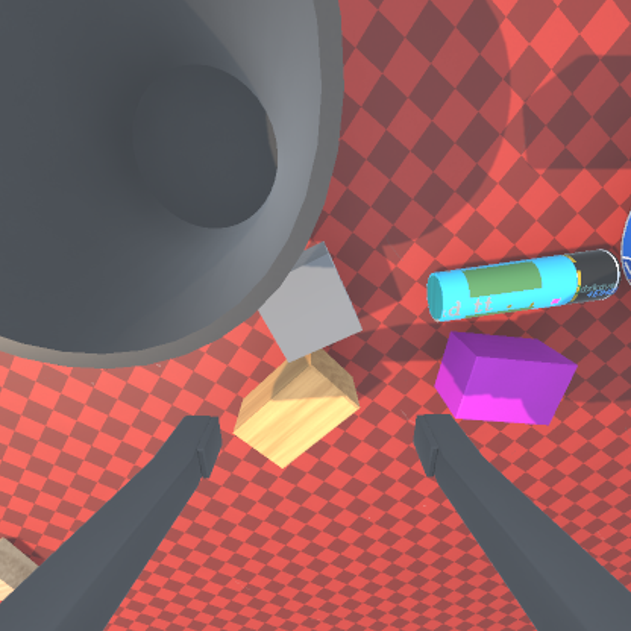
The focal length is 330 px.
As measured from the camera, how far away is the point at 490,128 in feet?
0.437

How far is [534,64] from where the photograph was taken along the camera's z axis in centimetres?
12.7

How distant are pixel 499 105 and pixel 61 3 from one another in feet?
0.441

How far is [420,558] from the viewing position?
0.217 metres

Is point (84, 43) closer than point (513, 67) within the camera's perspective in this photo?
Yes

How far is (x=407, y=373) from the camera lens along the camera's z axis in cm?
16.8

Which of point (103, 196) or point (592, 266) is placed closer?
point (103, 196)

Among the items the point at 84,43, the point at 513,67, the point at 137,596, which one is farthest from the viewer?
the point at 137,596

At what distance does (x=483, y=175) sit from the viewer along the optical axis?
0.454 ft

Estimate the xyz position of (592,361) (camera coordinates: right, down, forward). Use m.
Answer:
(0.141, 0.025, 0.168)

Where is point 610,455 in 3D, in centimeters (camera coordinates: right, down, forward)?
(17.5, 8.4, 19.0)

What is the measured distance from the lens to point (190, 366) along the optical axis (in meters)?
0.163

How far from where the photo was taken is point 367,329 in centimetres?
15.9

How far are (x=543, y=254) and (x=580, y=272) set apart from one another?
20mm

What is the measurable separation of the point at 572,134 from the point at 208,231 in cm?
14.5

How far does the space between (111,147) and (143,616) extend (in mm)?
309

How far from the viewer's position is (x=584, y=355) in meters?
0.167
